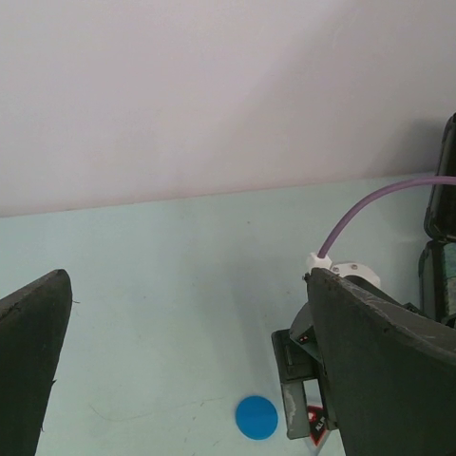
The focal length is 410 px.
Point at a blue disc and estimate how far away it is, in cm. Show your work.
Position in the image: (256, 413)
Edge pixels: (236, 418), (277, 418)
Size in the image = 277 - 236 = 41 px
True size ≈ 5.0 cm
Distance from the camera = focal length × true size / size in the image = 410 × 5.0 / 41 = 50.0 cm
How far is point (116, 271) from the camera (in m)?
0.652
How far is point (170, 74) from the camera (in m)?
0.620
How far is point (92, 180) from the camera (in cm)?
73.3
